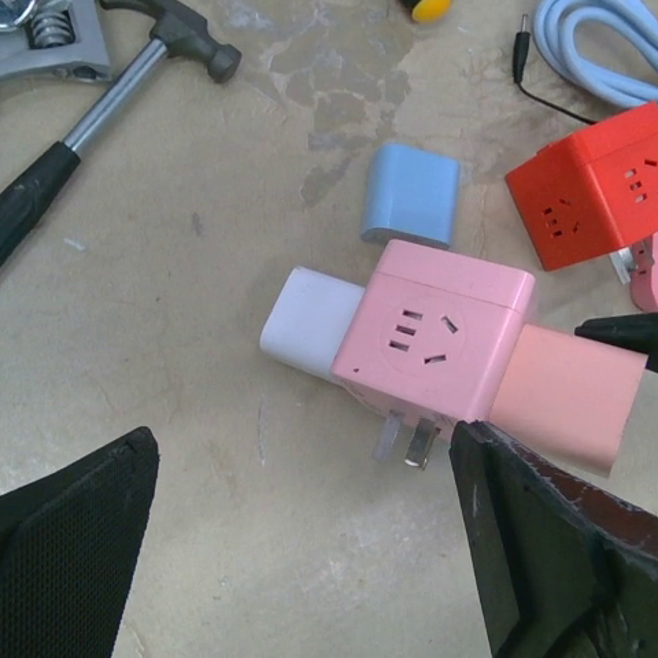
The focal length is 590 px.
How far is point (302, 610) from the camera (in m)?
0.27
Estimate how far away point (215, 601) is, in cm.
25.6
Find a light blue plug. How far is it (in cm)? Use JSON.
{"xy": [411, 195], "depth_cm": 27.5}
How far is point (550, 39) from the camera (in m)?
0.32
